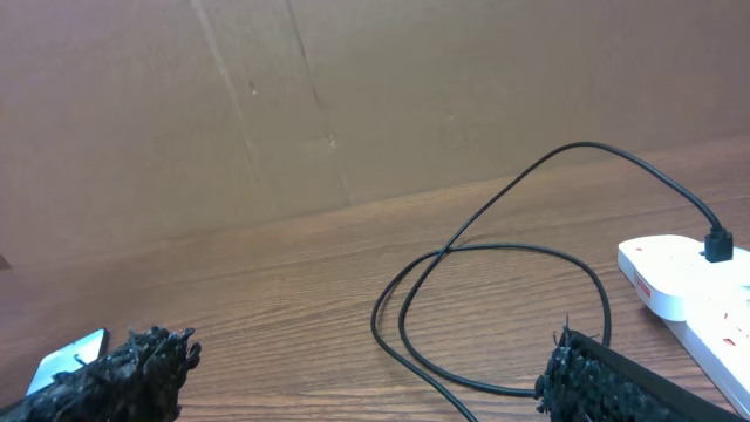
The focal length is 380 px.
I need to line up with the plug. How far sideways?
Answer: right by 235 millimetres
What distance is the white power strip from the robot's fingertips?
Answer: about 274 millimetres
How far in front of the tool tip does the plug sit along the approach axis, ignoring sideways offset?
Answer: about 153 millimetres
